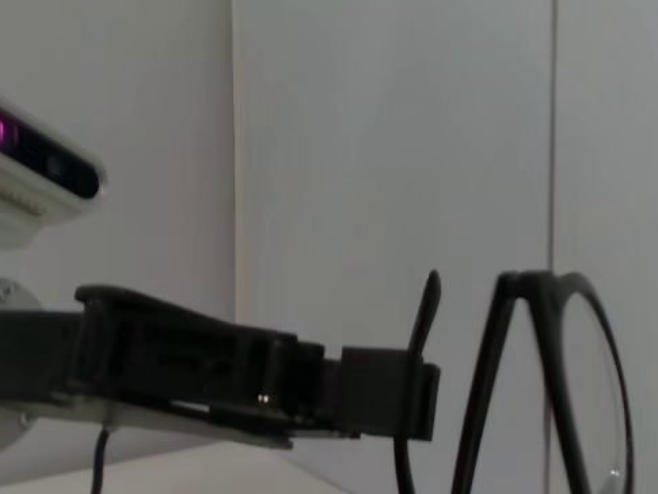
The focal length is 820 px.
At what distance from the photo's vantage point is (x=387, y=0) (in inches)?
22.06

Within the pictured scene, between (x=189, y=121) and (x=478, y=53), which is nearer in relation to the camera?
(x=478, y=53)

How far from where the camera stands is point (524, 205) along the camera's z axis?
47.6 cm

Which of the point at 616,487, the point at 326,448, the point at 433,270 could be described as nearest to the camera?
the point at 616,487

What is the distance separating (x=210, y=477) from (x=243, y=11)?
1.317 ft

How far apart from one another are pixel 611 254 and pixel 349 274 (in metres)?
0.236

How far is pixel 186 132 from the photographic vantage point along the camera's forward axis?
0.732 metres

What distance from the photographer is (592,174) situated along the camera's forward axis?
43.6 centimetres

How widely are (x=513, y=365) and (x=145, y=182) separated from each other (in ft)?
1.221

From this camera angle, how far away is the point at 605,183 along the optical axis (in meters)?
0.429

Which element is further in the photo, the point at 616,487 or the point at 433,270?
the point at 433,270

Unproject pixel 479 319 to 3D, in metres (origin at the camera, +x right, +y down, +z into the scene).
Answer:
(0.095, 0.046, 0.513)

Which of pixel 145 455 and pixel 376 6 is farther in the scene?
pixel 145 455

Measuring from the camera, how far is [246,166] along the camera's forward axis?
0.735m

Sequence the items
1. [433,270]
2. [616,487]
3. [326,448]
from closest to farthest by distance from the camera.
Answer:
[616,487] < [433,270] < [326,448]

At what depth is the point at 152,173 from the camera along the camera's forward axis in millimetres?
718

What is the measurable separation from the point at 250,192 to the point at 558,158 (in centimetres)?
34.3

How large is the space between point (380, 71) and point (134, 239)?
274 mm

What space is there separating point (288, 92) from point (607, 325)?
34.3cm

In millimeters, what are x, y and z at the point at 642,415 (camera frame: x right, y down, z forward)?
(162, 87, 423)

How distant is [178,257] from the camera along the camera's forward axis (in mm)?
738

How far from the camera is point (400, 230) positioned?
0.570m

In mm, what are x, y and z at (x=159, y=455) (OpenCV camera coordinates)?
(-154, 189, 750)
